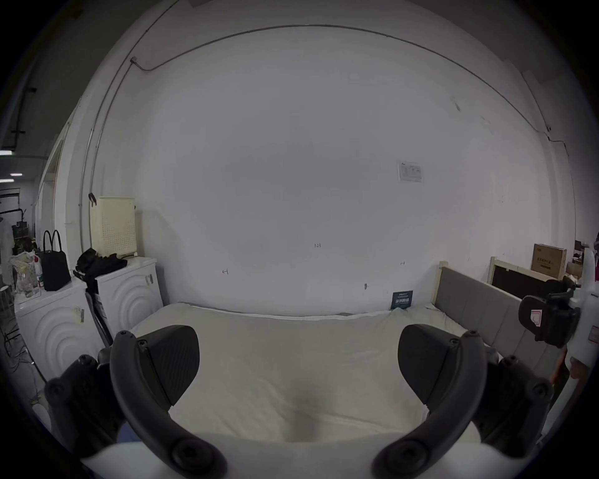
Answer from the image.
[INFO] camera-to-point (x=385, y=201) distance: 106.2cm
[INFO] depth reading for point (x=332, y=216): 109.0cm
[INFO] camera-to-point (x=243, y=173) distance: 108.5cm
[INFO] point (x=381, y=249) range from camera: 109.8cm
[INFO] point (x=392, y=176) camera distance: 104.0cm
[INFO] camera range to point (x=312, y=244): 111.4cm
